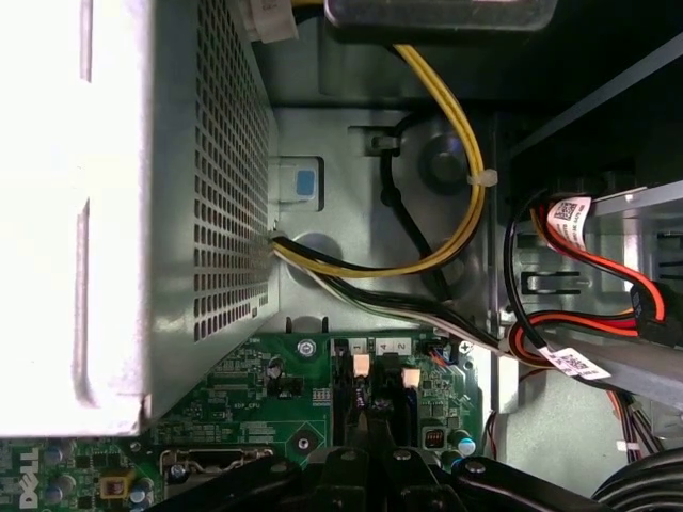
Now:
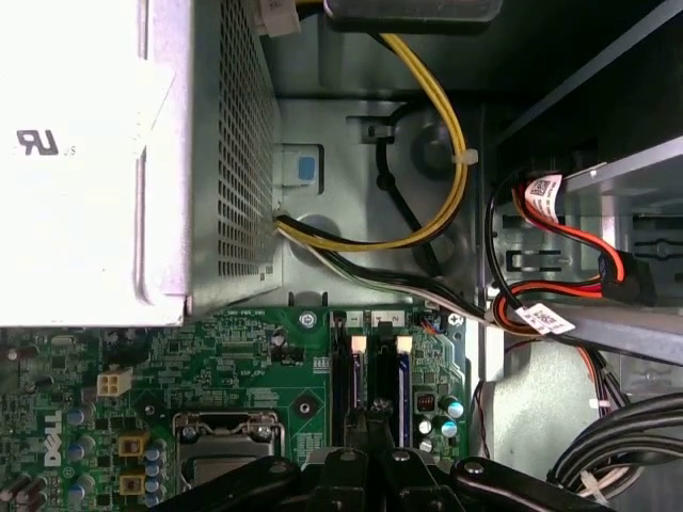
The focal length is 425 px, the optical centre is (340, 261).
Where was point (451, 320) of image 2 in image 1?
[462, 348]
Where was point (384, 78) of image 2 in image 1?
[390, 86]
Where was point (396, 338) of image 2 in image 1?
[402, 370]
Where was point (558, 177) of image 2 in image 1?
[587, 200]
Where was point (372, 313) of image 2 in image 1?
[377, 340]
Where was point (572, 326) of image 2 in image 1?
[607, 374]
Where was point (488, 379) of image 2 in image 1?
[501, 410]
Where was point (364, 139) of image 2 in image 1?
[367, 150]
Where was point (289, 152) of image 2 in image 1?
[286, 165]
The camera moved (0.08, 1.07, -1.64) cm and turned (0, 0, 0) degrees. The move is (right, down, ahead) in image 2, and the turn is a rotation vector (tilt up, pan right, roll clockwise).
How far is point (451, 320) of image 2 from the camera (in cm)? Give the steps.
Match in image 1: (462, 348)
Lens distortion: small
Corrected for the turn = (462, 348) rotated by (0, 0, 0) degrees = (462, 348)
Disparity in y = 348 - 320 = 28 px
Pixels from centre = 348 - 261 = 87 px
Depth = (focal length * move down - pixels from centre * move ahead) / disparity = (425 * 1.07 - 87 * (-1.64)) / 28 = (454.75 - (-142.68)) / 28 = 597.43 / 28 = 21.3 cm
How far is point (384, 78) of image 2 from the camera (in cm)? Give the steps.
Match in image 1: (390, 86)
Lens distortion: small
Corrected for the turn = (390, 86) rotated by (0, 0, 0) degrees = (390, 86)
Disparity in y = 86 - 78 = 8 px, too small to triangulate
Depth by eye ~ 19.7 cm
